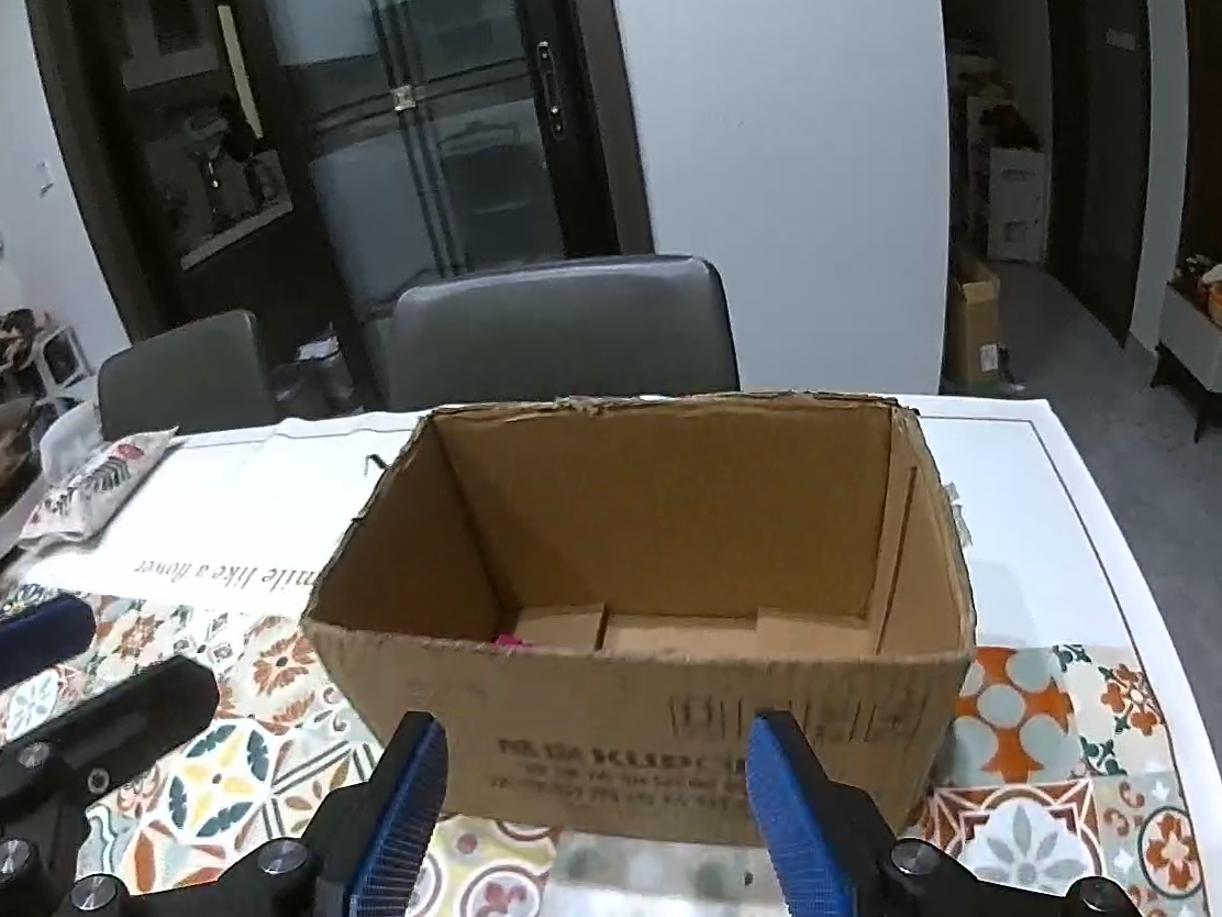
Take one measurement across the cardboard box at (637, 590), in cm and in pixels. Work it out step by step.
Physical span ≈ 19.9 cm
Edges: (631, 401), (647, 836)
Span in the image = √((647 - 631)² + (836 - 401)²) = 435 px
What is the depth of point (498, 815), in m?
0.31
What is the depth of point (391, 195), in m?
1.38
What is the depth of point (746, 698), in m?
0.20
